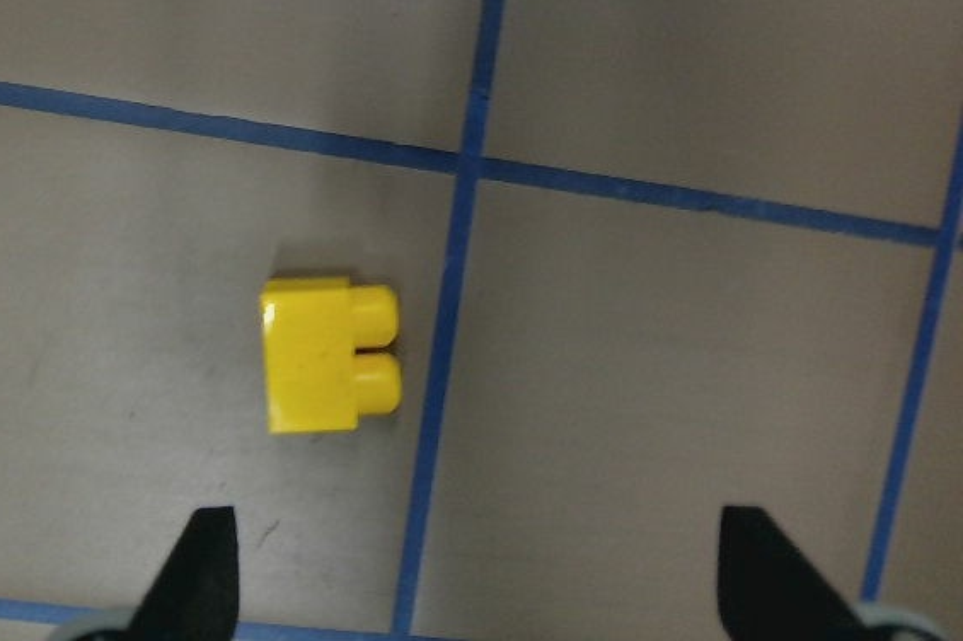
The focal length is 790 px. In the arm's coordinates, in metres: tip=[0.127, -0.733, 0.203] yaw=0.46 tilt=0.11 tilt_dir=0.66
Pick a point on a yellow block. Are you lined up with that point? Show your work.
Yellow block: pixel (321, 321)
Where the gripper would land: (405, 319)
Error right in the image ≈ -0.037 m
Error up in the image ≈ 0.007 m
Image right, in the arm's axes = (cos(yaw), sin(yaw)) = (cos(0.46), sin(0.46)) = (0.896, 0.444)
Image up, in the arm's axes = (-sin(yaw), cos(yaw)) = (-0.444, 0.896)
Move = error right * image right + error up * image up = -0.037 * (0.896, 0.444) + 0.007 * (-0.444, 0.896) = (-0.036, -0.010) m
New position = tip + move = (0.127, -0.733) + (-0.036, -0.010) = (0.091, -0.743) m
Distance to move = sqrt((-0.036)^2 + (-0.010)^2) = 0.037 m
Lined up (within 0.02 m)? 0.037 >= 0.02, so no
